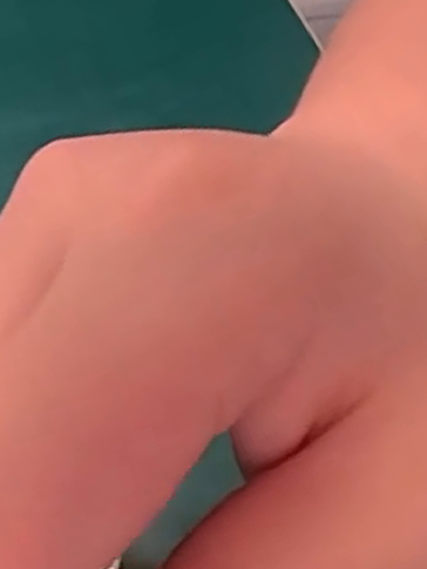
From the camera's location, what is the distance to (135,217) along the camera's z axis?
3.53 inches

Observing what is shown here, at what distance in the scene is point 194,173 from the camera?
92 millimetres

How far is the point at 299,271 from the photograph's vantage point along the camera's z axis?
0.302 ft

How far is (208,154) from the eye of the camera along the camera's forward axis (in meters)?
0.094

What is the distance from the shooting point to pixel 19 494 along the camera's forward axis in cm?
7.7

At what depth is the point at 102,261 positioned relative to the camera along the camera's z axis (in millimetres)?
88
